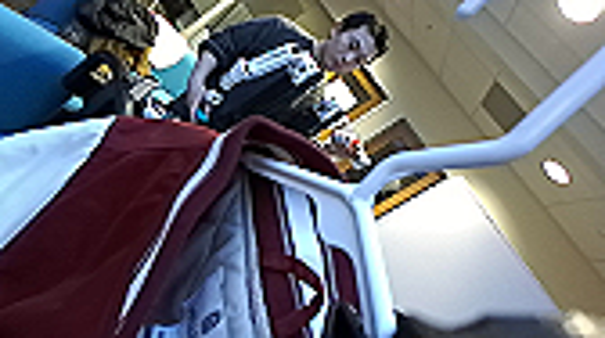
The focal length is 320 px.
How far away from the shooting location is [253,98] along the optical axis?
118.4 centimetres

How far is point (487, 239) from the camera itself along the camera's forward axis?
74.79 inches

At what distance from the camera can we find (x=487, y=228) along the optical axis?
1915mm

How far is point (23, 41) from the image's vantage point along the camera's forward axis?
0.867 metres

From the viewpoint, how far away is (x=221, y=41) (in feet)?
3.958

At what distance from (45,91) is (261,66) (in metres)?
0.668

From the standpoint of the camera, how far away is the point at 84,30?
1.555 metres

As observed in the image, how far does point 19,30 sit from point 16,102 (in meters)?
0.201

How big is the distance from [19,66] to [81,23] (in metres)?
0.849

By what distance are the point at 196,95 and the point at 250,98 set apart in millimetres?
195

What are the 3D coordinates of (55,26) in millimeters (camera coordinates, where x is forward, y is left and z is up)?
(1564, 1184, 739)

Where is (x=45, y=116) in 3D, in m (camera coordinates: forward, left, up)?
(1.003, 0.793, 0.192)

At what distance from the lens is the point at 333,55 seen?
1.272m

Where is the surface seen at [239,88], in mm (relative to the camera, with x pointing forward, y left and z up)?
(1174, 214, 328)

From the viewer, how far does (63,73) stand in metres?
0.972

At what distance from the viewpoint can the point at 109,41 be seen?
1608 mm
